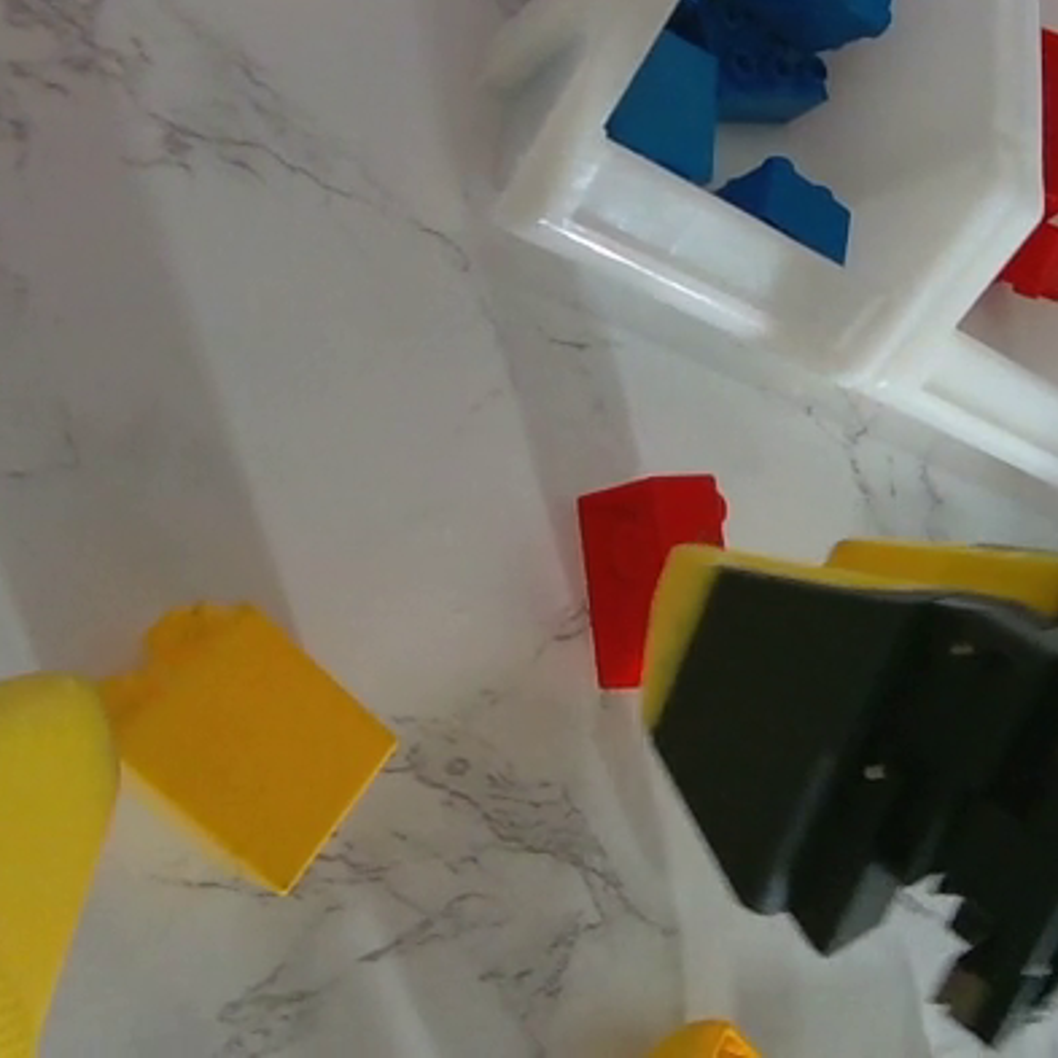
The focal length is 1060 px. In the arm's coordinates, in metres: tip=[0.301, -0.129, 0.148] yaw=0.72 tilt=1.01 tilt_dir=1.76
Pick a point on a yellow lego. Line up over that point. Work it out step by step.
Yellow lego: at (240, 736)
Going straight down, the gripper lands at: (240, 730)
Offset right in the image: about 0.001 m
Offset up in the image: about -0.001 m
Image right, in the arm's axes = (cos(yaw), sin(yaw)) = (cos(0.72), sin(0.72)) = (0.752, 0.659)
Image up, in the arm's axes = (-sin(yaw), cos(yaw)) = (-0.659, 0.752)
Move = offset right * image right + offset up * image up = 0.001 * (0.752, 0.659) + (-0.001) * (-0.659, 0.752) = (0.001, 0.000) m
Target = tip + move = (0.301, -0.129) + (0.001, 0.000) = (0.302, -0.129) m
Length of the move = sqrt(0.001^2 + 0.000^2) = 0.001 m
Lined up before the move (within 0.02 m)? 0.001 < 0.02, so yes
